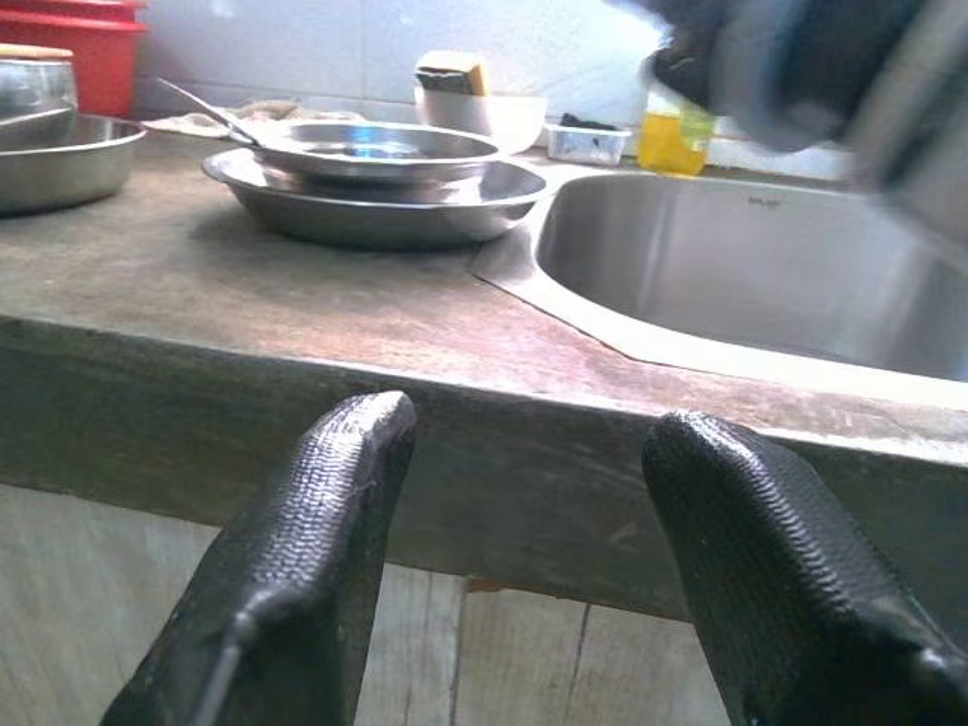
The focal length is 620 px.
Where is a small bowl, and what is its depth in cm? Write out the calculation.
Pixel: (511, 120)
Edge pixels: (418, 116), (542, 127)
Size in the image = √((542 - 418)² + (127 - 116)²) = 124 px
True size ≈ 12.3 cm
Depth = focal length · true size / size in the image = 620 · 12.3 / 124 = 61.5 cm
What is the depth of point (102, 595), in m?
0.295
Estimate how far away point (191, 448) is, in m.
0.212
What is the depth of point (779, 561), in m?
0.065
